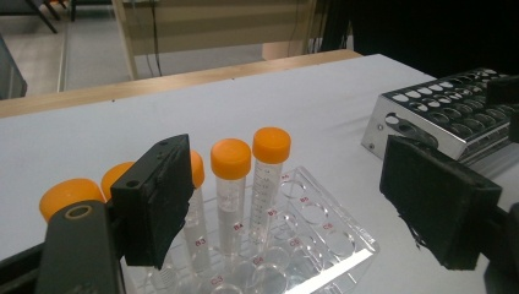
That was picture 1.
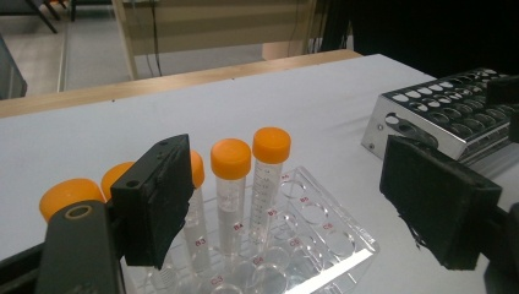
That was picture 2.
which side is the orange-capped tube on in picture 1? left
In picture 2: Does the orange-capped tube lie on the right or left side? left
